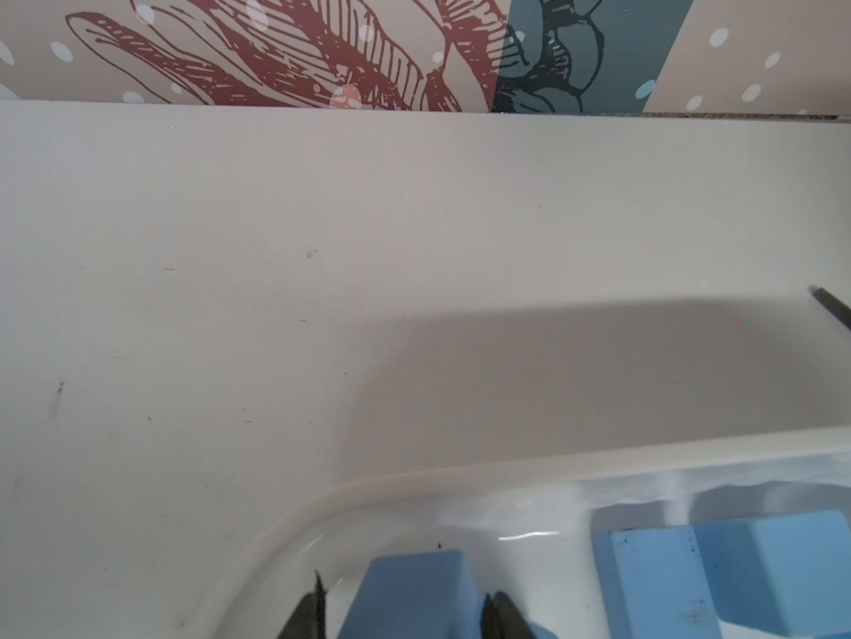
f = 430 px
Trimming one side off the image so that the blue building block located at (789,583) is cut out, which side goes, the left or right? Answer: right
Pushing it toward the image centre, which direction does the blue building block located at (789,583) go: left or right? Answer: left
